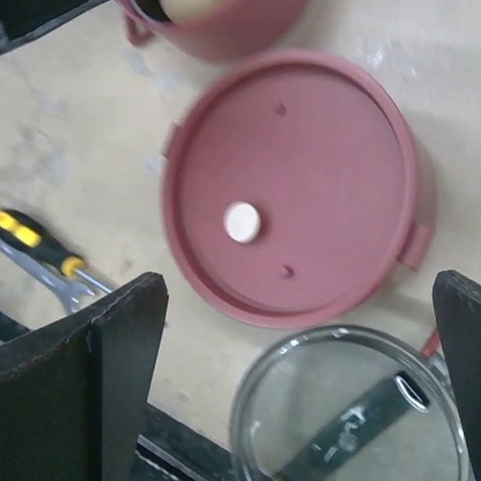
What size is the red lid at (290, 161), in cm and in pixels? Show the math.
Physical size ≈ 14.5 cm
Edge pixels: (290, 50), (290, 327)
Size in the image = 327 - 50 = 277 px
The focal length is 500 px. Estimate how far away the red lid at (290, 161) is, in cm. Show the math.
Distance from the camera = focal length * physical size / size in the image = 500 * 14.5 / 277 = 26.2 cm
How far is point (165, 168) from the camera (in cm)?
29.3
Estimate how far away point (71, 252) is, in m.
0.435
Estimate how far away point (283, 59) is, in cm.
26.8
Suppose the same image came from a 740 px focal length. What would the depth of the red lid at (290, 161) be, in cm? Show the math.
Distance from the camera = focal length * physical size / size in the image = 740 * 14.5 / 277 = 38.7 cm
